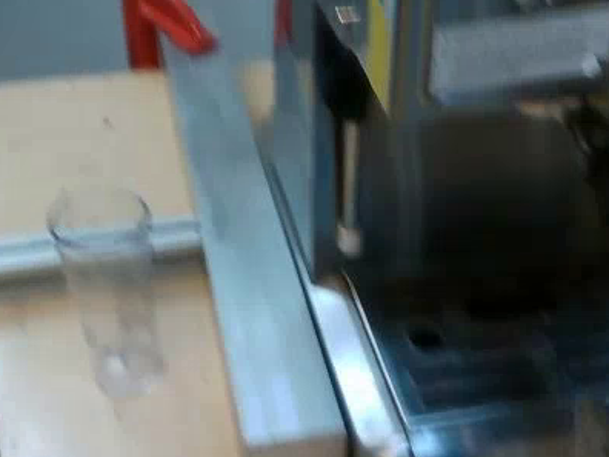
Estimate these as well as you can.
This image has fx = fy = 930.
Query: dist the long bar at column 246, row 320 to the point at column 325, row 196?
Result: 0.082 m
Query: What's the distance to the point at column 332, row 126 from the camera position?
Result: 0.475 m
Query: I'd like the distance from the camera to the long bar at column 246, row 320.
Result: 0.514 m
Query: Checking: how far is the point at column 488, row 213 from my camera right now?
Result: 0.529 m
Query: Quick one: depth of the point at column 396, row 239?
Result: 0.523 m
Query: How much extra depth does the point at column 168, row 46 have over the point at column 592, row 39?
Result: 0.419 m
